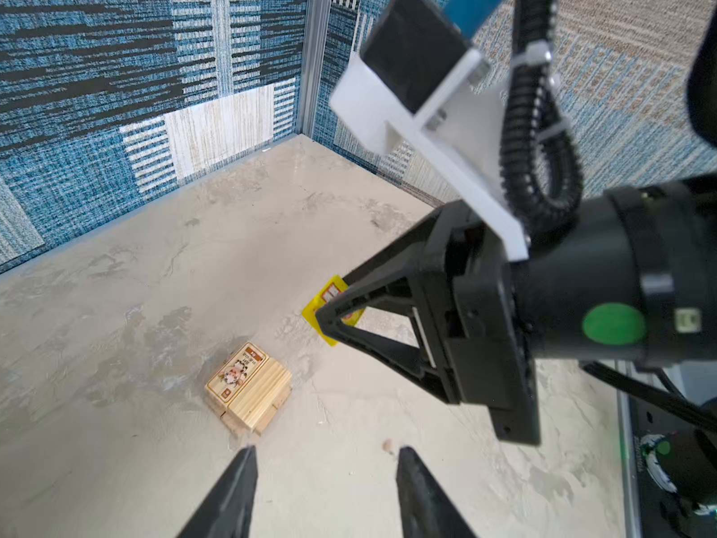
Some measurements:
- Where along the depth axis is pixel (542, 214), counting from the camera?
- 104 millimeters
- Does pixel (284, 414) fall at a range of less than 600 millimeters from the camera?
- Yes
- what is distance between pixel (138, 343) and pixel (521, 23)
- 403 millimeters
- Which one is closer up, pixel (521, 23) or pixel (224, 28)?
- Pixel (521, 23)
